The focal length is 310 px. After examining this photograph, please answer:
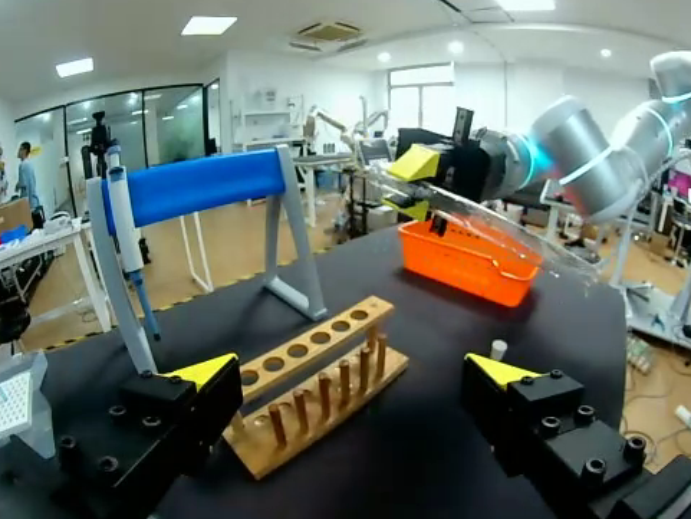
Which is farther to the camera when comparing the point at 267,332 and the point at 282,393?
the point at 267,332

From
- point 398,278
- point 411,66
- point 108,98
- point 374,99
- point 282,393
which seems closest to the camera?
point 282,393

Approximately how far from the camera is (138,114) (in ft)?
13.646

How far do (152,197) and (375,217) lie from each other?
8.475ft

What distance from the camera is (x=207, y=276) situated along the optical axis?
1.928 meters

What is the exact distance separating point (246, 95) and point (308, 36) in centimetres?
139.2

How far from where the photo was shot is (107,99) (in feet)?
11.886

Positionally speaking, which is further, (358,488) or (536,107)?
(536,107)

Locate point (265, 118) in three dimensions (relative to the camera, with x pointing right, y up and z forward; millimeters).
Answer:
(-1351, 2334, 4582)

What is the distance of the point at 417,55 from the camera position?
4.402 meters

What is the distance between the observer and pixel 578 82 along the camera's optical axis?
3.128 m

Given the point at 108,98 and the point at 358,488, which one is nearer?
the point at 358,488

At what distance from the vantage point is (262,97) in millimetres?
4386

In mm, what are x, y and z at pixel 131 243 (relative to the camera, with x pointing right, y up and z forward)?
(-235, 15, 275)

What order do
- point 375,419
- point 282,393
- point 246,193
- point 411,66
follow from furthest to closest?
point 411,66
point 246,193
point 282,393
point 375,419

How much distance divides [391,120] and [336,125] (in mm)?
4062

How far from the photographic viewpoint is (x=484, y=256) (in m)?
0.494

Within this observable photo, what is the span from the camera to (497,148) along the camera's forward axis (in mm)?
292

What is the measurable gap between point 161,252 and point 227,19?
110.91 inches

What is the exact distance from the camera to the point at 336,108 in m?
5.421

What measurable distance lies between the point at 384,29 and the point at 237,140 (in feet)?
9.190

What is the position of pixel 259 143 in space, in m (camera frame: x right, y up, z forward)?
(-1.377, 1.838, 4.471)

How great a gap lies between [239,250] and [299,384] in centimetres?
268.6
